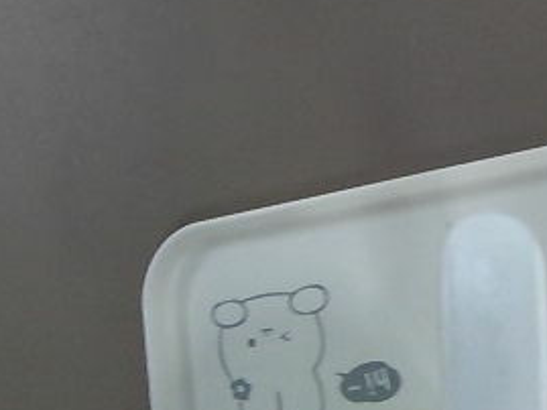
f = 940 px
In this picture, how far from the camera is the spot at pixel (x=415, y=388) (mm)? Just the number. 386
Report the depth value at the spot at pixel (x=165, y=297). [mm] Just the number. 452
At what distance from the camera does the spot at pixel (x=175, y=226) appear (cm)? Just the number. 45.9
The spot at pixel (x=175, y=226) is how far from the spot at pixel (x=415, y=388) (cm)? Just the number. 14.2
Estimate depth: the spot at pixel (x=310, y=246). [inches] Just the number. 16.4
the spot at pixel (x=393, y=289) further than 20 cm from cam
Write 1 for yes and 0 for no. 1
